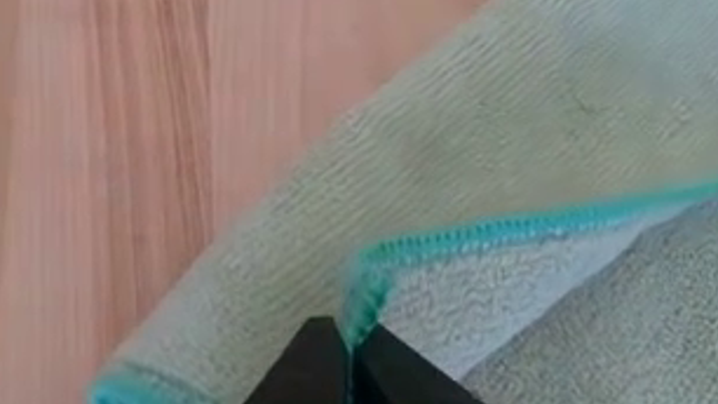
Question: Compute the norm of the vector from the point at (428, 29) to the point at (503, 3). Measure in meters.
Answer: 0.020m.

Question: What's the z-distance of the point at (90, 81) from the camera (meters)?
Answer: 0.178m.

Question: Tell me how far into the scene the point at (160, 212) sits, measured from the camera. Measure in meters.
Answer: 0.172m.

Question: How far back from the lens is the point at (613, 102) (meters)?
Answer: 0.207m.

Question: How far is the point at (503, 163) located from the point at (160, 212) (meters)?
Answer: 0.082m.

